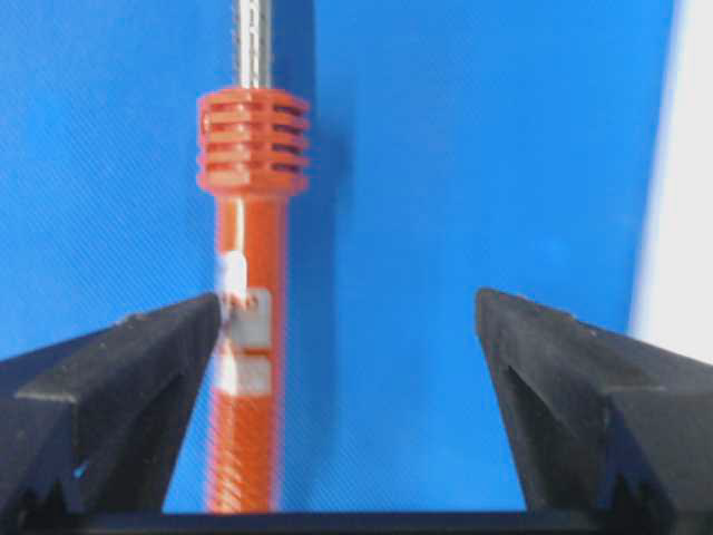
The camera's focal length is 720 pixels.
- Find the depth of the red-orange handle at (247, 368). (Unit: mm)
= 159
- Along the viewing direction, how far away is the spot at pixel (375, 404)? (Unit: mm)
= 191
- depth of the spot at pixel (460, 363)
(Unit: mm)
= 191
